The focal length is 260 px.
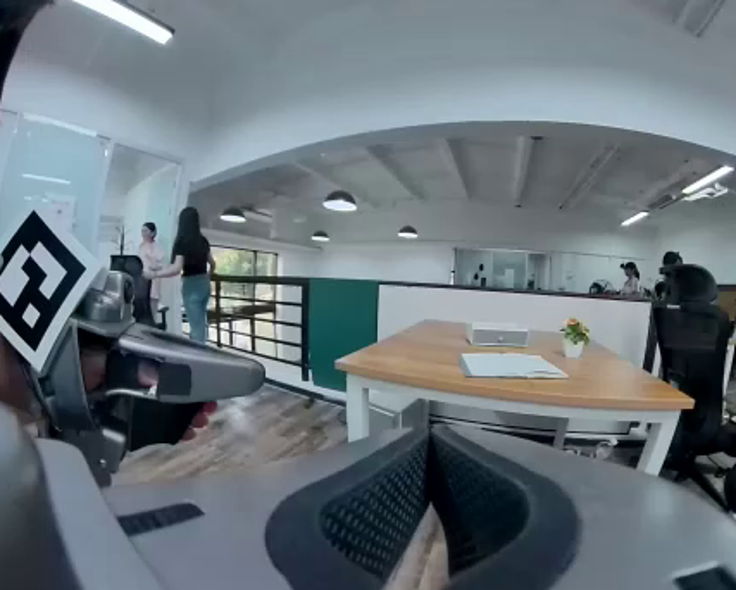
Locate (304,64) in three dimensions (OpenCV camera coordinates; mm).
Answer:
(-828, -2514, 2389)

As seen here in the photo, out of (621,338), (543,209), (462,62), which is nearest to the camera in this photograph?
(621,338)

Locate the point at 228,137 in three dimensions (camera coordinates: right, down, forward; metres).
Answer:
(-1.860, -1.975, 2.993)

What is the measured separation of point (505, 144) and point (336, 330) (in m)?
4.246

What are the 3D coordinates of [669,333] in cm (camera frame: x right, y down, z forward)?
(138.5, 18.8, 70.8)

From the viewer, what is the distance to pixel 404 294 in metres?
1.808

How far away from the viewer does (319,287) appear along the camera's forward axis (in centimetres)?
223.8

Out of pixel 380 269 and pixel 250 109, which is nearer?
pixel 250 109

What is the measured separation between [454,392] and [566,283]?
6.223 metres

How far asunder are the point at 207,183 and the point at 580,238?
731.8 cm

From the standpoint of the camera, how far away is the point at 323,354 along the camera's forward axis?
2.245 meters

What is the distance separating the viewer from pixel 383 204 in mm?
6702

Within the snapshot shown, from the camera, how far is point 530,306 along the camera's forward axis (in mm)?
1397

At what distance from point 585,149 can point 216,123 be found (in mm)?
5764

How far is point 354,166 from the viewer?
528.5 centimetres

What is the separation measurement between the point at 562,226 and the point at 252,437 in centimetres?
677.5

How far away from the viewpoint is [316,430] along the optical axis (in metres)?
1.846

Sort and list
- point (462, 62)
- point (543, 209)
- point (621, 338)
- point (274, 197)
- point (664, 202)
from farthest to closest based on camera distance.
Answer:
point (274, 197)
point (543, 209)
point (664, 202)
point (462, 62)
point (621, 338)

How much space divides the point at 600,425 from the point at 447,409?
43.02 inches

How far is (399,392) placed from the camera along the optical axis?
29.06 inches

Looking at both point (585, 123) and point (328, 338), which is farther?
point (328, 338)

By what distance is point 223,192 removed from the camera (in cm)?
562.7
